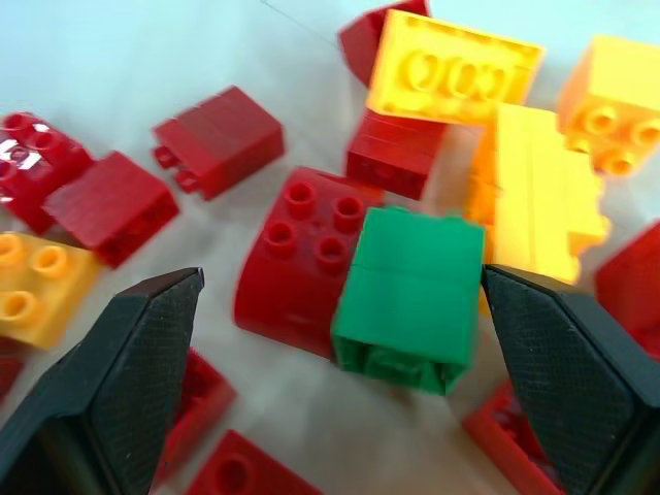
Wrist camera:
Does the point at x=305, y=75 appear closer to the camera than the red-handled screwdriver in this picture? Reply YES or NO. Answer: No red-handled screwdriver in view.
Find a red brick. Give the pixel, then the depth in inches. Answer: x=300, y=258, 4.4 in
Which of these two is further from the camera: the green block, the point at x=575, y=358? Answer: green block
